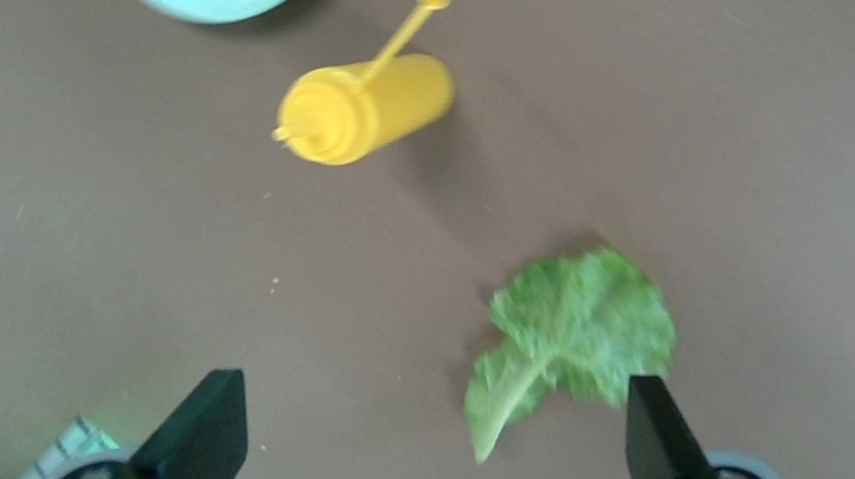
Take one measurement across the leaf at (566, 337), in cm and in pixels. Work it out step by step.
True size ~ 14.0 cm
Opposite edges: (474, 375), (662, 300)
Size in pixels = sqrt((662 - 474)**2 + (375 - 300)**2) = 202 px
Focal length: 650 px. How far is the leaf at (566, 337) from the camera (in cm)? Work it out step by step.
Distance from the camera = focal length * true size / size in pixels = 650 * 14.0 / 202 = 45.0 cm
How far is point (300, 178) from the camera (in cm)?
48.0
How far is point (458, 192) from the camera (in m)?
0.455
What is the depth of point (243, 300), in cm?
51.4
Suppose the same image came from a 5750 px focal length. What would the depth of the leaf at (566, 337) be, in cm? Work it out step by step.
Distance from the camera = focal length * true size / size in pixels = 5750 * 14.0 / 202 = 398.5 cm
